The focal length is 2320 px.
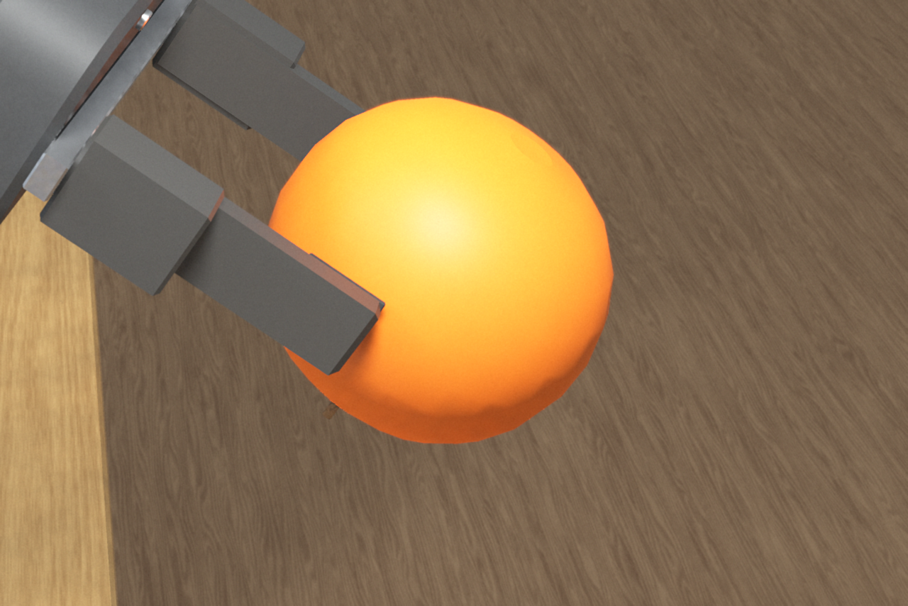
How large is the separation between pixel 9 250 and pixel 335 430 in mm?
1698

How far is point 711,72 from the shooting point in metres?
4.01

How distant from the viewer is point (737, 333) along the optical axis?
3132mm

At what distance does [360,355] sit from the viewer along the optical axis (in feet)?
1.68

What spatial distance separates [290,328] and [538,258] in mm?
57

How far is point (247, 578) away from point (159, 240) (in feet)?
7.12

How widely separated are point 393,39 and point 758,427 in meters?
1.52

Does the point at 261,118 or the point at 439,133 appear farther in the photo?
the point at 261,118

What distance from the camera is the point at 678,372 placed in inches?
119.61

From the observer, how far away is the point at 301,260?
1.619 feet

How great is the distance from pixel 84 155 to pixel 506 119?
0.11m

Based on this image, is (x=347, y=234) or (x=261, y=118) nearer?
(x=347, y=234)

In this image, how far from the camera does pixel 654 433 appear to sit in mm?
2894

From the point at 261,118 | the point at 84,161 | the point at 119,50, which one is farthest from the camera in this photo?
the point at 261,118

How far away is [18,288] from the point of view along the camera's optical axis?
1.19m

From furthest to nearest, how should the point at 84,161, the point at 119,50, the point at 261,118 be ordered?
the point at 261,118 > the point at 119,50 > the point at 84,161

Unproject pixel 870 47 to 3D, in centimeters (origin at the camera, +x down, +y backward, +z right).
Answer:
(-45.1, -410.3, 73.7)

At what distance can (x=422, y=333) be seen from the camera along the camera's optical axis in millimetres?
504

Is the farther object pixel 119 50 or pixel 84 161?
pixel 119 50

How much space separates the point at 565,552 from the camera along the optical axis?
2655mm

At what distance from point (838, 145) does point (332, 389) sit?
3.26 metres

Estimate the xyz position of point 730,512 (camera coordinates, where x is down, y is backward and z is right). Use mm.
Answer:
(246, -2725, 324)

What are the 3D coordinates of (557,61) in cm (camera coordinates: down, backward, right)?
(-42.4, -407.5, 18.3)
